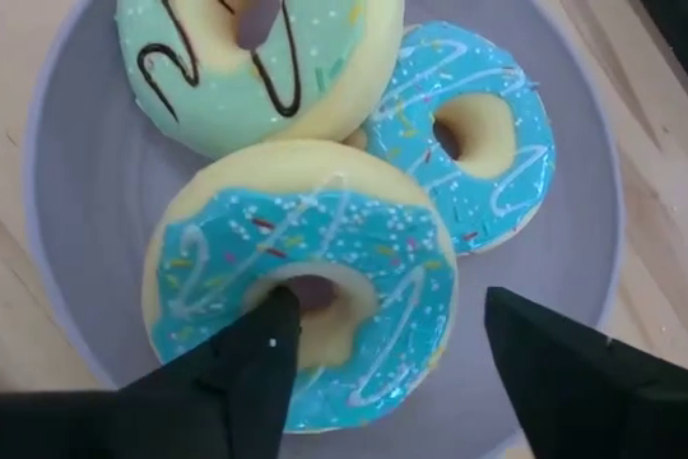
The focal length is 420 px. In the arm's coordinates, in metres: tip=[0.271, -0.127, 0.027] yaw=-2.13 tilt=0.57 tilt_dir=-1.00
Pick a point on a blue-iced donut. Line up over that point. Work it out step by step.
Blue-iced donut: pixel (322, 214)
Spot straight below the gripper: (392, 303)
Offset right in the image ~ -0.022 m
Offset up in the image ~ 0.019 m
Image right, in the arm's axes = (cos(yaw), sin(yaw)) = (cos(-2.13), sin(-2.13)) = (-0.531, -0.848)
Image up, in the arm's axes = (-sin(yaw), cos(yaw)) = (0.848, -0.531)
Move = offset right * image right + offset up * image up = -0.022 * (-0.531, -0.848) + 0.019 * (0.848, -0.531) = (0.028, 0.009) m
New position = tip + move = (0.271, -0.127) + (0.028, 0.009) = (0.299, -0.118) m
Distance to move = sqrt(0.028**2 + 0.009**2) = 0.029 m
Lined up before moving (within 0.02 m)? 0.029 >= 0.02, so no
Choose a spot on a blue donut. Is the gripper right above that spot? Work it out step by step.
Blue donut: pixel (452, 65)
Spot straight below the gripper: (392, 303)
Offset right in the image ~ 0.025 m
Offset up in the image ~ 0.077 m
Image right, in the arm's axes = (cos(yaw), sin(yaw)) = (cos(-2.13), sin(-2.13)) = (-0.531, -0.848)
Image up, in the arm's axes = (-sin(yaw), cos(yaw)) = (0.848, -0.531)
Move = offset right * image right + offset up * image up = 0.025 * (-0.531, -0.848) + 0.077 * (0.848, -0.531) = (0.052, -0.062) m
New position = tip + move = (0.271, -0.127) + (0.052, -0.062) = (0.323, -0.189) m
Distance to move = sqrt(0.052**2 + (-0.062)**2) = 0.081 m
Lined up (within 0.02 m)? 0.081 >= 0.02, so no
